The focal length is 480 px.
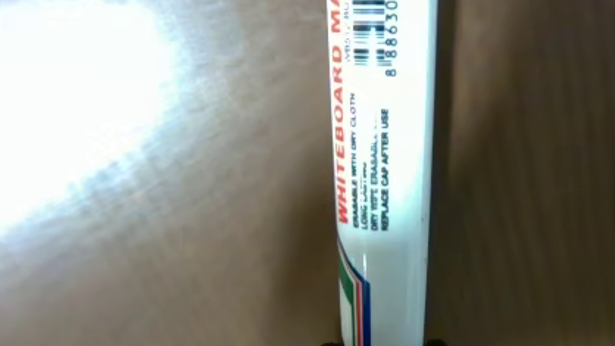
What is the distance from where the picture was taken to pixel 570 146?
87 millimetres

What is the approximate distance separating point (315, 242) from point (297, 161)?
1.7cm

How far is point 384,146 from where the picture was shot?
2.86 inches

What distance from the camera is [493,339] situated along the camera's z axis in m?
0.102

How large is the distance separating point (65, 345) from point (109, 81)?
0.057 meters

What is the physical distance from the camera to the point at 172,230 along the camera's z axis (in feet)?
0.312

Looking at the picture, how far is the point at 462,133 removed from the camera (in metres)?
0.087

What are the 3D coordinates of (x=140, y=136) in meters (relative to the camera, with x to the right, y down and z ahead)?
(-0.029, -0.006, 0.089)

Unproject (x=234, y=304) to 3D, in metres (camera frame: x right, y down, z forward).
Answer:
(-0.015, 0.027, 0.100)

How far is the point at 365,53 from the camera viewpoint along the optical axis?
0.230 feet

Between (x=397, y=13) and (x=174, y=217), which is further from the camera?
(x=174, y=217)

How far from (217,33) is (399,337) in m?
0.060

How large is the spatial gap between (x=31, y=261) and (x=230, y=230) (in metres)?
0.038

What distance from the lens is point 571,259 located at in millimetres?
95

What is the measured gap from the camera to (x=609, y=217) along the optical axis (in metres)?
0.091

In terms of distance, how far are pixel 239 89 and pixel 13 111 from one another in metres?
0.038

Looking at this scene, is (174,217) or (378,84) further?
(174,217)

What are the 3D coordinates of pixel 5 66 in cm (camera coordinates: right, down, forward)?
(-4.9, -1.7, 8.6)

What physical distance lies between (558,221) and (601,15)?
40 millimetres

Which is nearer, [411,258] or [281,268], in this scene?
[411,258]

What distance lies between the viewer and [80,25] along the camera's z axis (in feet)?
0.274
